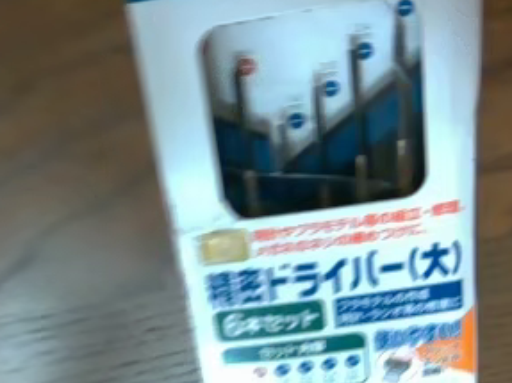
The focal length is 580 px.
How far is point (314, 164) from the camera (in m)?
0.148
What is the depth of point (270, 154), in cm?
14.8
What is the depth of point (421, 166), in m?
0.138
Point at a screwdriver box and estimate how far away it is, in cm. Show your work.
Pixel: (309, 40)
Edges: (163, 195), (473, 195)
Size in pixels = 473 - 163 = 310 px
Actual size: about 7.5 cm
Distance from the camera = focal length * actual size / size in pixels = 580 * 7.5 / 310 = 14.0 cm
